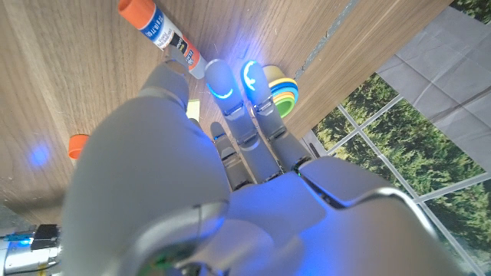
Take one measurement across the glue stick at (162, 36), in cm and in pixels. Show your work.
Physical size ≈ 2.4 cm
Endpoints: (156, 44), (173, 24)
Size in the image = √((173 − 156)² + (44 − 24)²) = 26 px
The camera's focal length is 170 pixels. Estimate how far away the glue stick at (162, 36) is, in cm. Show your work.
Distance = focal length × physical size ÷ size in the image = 170 × 2.4 ÷ 26 = 15.7 cm
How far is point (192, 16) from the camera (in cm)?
18.5
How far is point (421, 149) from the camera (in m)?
0.381
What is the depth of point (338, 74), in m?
0.387
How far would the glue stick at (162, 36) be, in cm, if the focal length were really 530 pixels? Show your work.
Distance = focal length × physical size ÷ size in the image = 530 × 2.4 ÷ 26 = 48.9 cm
